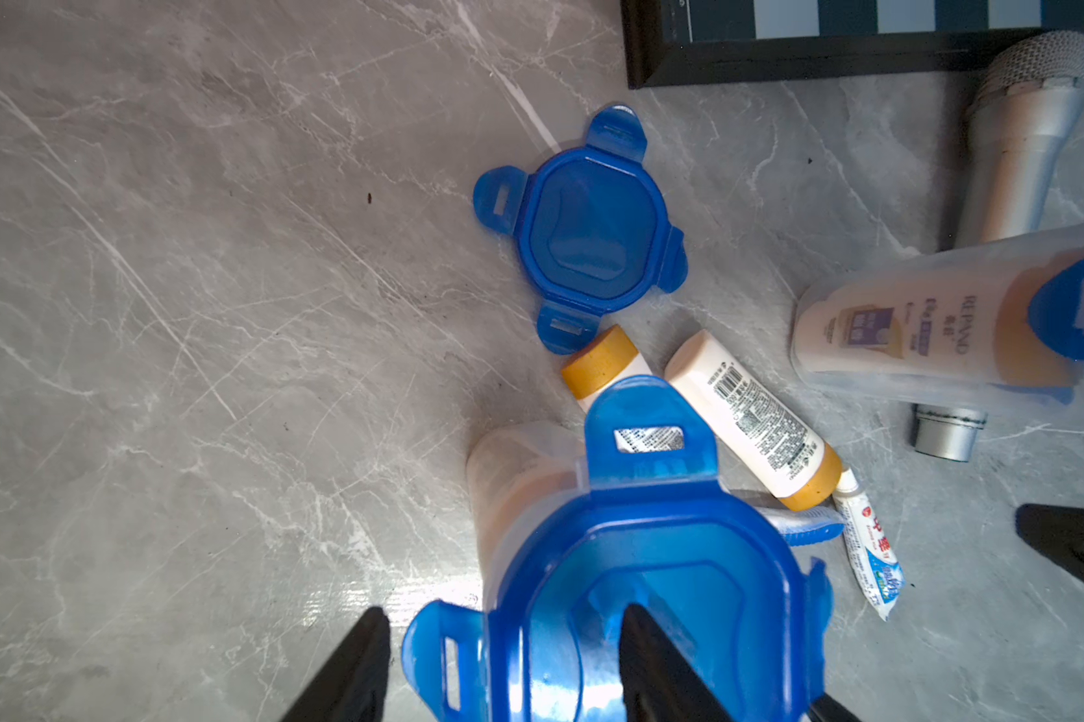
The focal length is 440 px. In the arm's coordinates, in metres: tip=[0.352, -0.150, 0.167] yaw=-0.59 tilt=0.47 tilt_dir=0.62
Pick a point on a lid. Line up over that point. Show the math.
Lid: at (583, 215)
Spot straight below the gripper: (504, 616)
Error right in the image: about 0.066 m
Error up in the image: about 0.131 m
Image right, in the arm's axes = (cos(yaw), sin(yaw)) = (cos(-0.59), sin(-0.59)) = (0.831, -0.556)
Image up, in the arm's axes = (-sin(yaw), cos(yaw)) = (0.556, 0.831)
Move = error right * image right + error up * image up = 0.066 * (0.831, -0.556) + 0.131 * (0.556, 0.831) = (0.128, 0.072) m
Goal = tip + move = (0.352, -0.150) + (0.128, 0.072) = (0.480, -0.078) m
Length of the move = sqrt(0.128^2 + 0.072^2) = 0.147 m
Lined up already (within 0.02 m)? 0.147 >= 0.02, so no
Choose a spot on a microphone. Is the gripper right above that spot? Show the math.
Microphone: at (1016, 152)
Spot straight below the gripper: (504, 616)
Error right in the image: about 0.320 m
Error up in the image: about 0.170 m
Image right, in the arm's axes = (cos(yaw), sin(yaw)) = (cos(-0.59), sin(-0.59)) = (0.831, -0.556)
Image up, in the arm's axes = (-sin(yaw), cos(yaw)) = (0.556, 0.831)
Move = error right * image right + error up * image up = 0.320 * (0.831, -0.556) + 0.170 * (0.556, 0.831) = (0.360, -0.037) m
Goal = tip + move = (0.352, -0.150) + (0.360, -0.037) = (0.712, -0.187) m
Length of the move = sqrt(0.360^2 + (-0.037)^2) = 0.362 m
Lined up (within 0.02 m)? 0.362 >= 0.02, so no
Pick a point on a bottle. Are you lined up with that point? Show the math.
Bottle: at (787, 455)
Spot straight below the gripper: (504, 616)
Error right in the image: about 0.186 m
Error up in the image: about 0.005 m
Image right, in the arm's axes = (cos(yaw), sin(yaw)) = (cos(-0.59), sin(-0.59)) = (0.831, -0.556)
Image up, in the arm's axes = (-sin(yaw), cos(yaw)) = (0.556, 0.831)
Move = error right * image right + error up * image up = 0.186 * (0.831, -0.556) + 0.005 * (0.556, 0.831) = (0.157, -0.099) m
Goal = tip + move = (0.352, -0.150) + (0.157, -0.099) = (0.509, -0.249) m
Length of the move = sqrt(0.157^2 + (-0.099)^2) = 0.186 m
Lined up (within 0.02 m)? 0.186 >= 0.02, so no
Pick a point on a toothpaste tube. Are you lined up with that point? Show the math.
Toothpaste tube: at (878, 571)
Spot straight below the gripper: (504, 616)
Error right in the image: about 0.269 m
Error up in the image: about -0.070 m, ignoring height (the point only appears above the landing spot because of the viewpoint)
Image right, in the arm's axes = (cos(yaw), sin(yaw)) = (cos(-0.59), sin(-0.59)) = (0.831, -0.556)
Image up, in the arm's axes = (-sin(yaw), cos(yaw)) = (0.556, 0.831)
Move = error right * image right + error up * image up = 0.269 * (0.831, -0.556) + (-0.070) * (0.556, 0.831) = (0.185, -0.208) m
Goal = tip + move = (0.352, -0.150) + (0.185, -0.208) = (0.537, -0.358) m
Length of the move = sqrt(0.185^2 + (-0.208)^2) = 0.278 m
Lined up (within 0.02 m)? 0.278 >= 0.02, so no
